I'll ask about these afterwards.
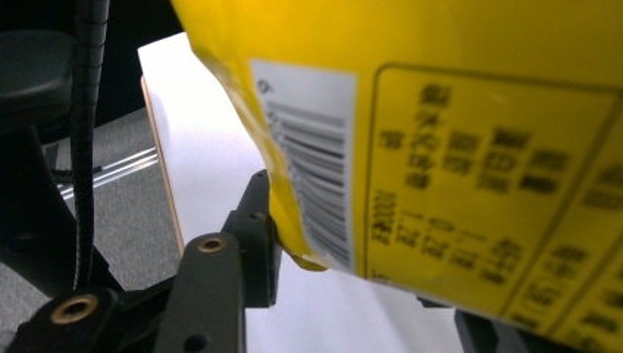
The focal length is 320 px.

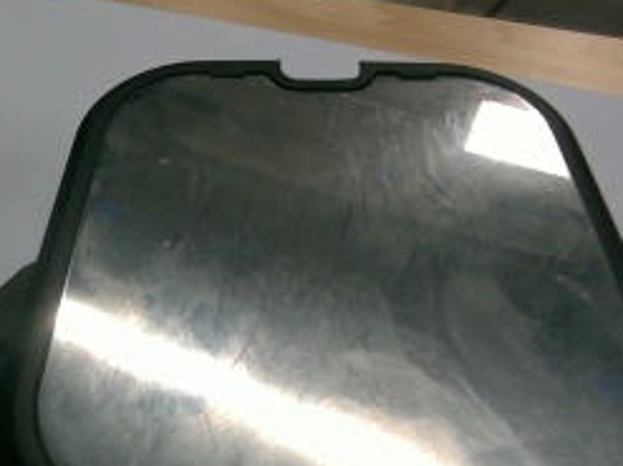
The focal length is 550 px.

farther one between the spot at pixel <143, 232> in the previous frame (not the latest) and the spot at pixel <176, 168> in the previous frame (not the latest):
The spot at pixel <143, 232> in the previous frame (not the latest).
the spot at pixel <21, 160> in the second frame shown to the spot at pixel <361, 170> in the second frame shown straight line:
23.2 cm.
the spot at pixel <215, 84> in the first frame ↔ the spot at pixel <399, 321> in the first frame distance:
22.5 cm.
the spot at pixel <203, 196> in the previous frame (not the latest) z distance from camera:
20.3 cm.
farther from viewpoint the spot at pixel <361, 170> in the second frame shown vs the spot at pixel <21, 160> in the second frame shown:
The spot at pixel <21, 160> in the second frame shown.
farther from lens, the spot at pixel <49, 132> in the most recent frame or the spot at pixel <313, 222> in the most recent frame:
The spot at pixel <49, 132> in the most recent frame.
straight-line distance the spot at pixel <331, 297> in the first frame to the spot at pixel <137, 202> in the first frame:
114.7 cm.
